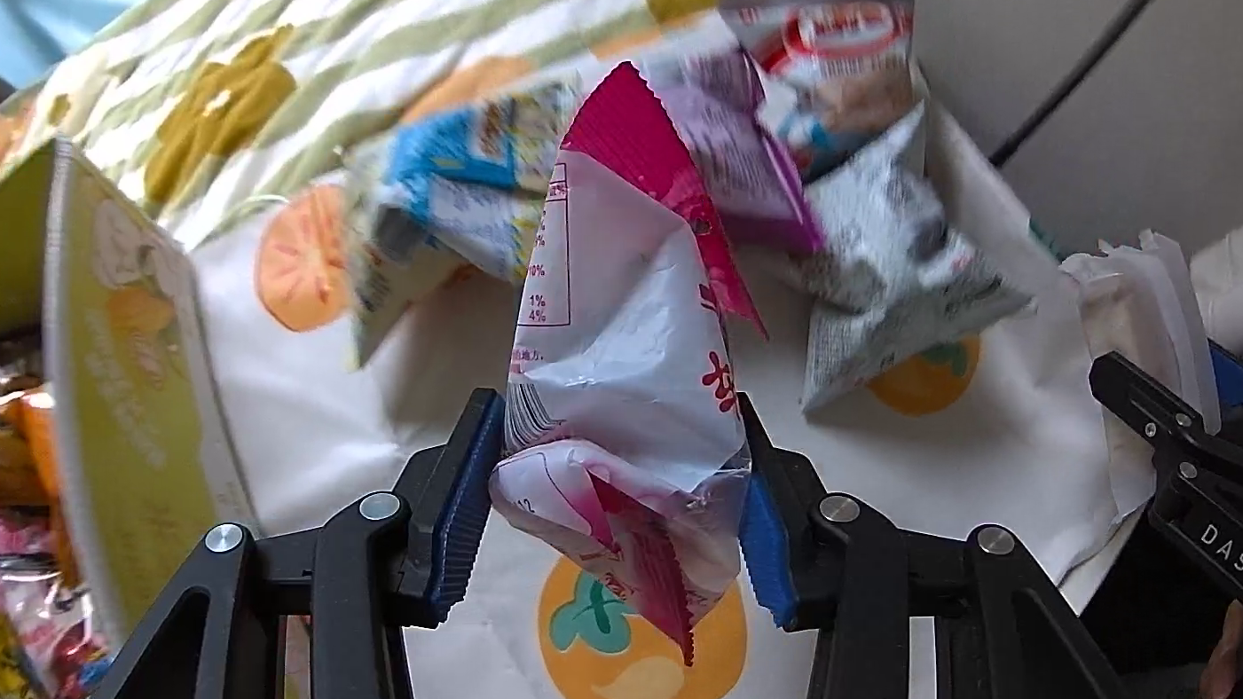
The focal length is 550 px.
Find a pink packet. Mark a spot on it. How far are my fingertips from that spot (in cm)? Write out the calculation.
Where the fingertips would meet: pixel (615, 413), depth ≈ 13.1 cm
Pink packet: pixel (623, 467), depth ≈ 9.6 cm
Ahead = object depth - fingertip depth = 9.6 - 13.1 = -3.5 cm
Right of the fingertips ≈ 0.2 cm
Down from the fingertips ≈ 0.1 cm
Total distance = √(ahead² + right² + down²) = √((-3.5)² + 0.2² + 0.1²) = 3.5 cm
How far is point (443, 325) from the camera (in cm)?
25.8
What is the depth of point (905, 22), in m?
0.264
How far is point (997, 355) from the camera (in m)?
0.245
